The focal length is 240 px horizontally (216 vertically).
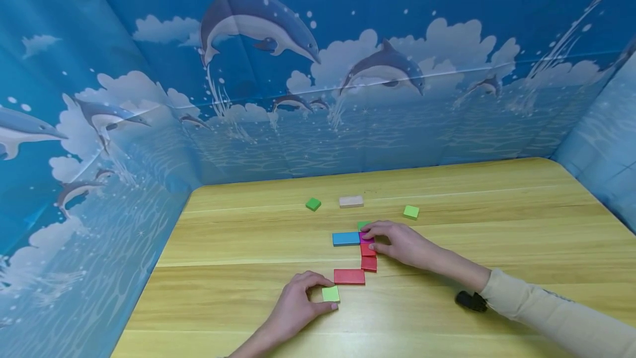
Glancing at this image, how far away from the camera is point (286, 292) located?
41.4cm

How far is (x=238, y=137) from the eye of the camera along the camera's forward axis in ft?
1.841

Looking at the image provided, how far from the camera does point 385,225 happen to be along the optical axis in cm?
46.9

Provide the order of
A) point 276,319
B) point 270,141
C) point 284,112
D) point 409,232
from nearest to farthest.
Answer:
point 276,319
point 409,232
point 284,112
point 270,141

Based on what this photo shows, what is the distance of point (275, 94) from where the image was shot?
1.480ft

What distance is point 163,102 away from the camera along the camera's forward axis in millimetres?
506

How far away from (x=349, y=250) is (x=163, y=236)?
0.474 meters

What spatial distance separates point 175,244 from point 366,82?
2.036ft

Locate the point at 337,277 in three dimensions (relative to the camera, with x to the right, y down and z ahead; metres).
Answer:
(0.058, 0.221, 0.477)

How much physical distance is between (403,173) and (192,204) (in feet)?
2.013

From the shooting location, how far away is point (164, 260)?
58.7 cm

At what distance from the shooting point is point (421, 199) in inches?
22.63

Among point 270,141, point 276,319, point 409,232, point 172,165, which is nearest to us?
point 276,319

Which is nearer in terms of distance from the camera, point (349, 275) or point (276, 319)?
point (276, 319)

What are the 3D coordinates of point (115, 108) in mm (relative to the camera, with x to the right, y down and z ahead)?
(-389, -157, 475)

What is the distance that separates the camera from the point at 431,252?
394mm

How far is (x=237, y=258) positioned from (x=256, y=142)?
1.005 ft

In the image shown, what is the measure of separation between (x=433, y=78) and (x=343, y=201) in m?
0.342

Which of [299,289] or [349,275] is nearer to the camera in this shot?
[299,289]

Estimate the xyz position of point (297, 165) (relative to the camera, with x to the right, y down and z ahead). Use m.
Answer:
(-0.032, -0.040, 0.651)

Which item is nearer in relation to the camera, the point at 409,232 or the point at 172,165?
the point at 409,232

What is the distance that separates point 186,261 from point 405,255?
499 mm

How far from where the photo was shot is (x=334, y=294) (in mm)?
451
